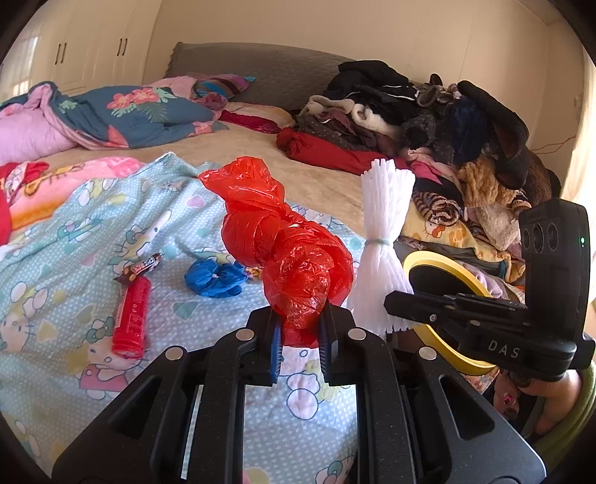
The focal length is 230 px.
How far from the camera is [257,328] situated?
0.08 metres

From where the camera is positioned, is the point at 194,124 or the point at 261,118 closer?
the point at 194,124

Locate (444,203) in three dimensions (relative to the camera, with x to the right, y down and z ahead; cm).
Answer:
(58.3, -13.2, 76.8)

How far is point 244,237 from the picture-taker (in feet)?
0.40

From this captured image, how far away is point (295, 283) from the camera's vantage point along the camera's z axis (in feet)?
0.31

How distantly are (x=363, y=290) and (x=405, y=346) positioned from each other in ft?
0.66

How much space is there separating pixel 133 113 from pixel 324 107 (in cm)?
77.5

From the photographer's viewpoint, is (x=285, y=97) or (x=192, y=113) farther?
(x=285, y=97)

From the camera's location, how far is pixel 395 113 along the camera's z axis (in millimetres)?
816

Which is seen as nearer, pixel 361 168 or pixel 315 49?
pixel 361 168

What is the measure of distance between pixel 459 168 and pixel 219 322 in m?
0.95

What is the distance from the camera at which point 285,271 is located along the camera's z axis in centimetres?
9.8

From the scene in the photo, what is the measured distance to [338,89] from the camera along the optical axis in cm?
93.4

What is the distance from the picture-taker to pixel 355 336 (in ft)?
0.25

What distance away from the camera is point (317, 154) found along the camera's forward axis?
78.1cm

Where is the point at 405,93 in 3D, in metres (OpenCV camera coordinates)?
(0.491, -0.656, 0.811)

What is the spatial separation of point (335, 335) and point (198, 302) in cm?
20.5
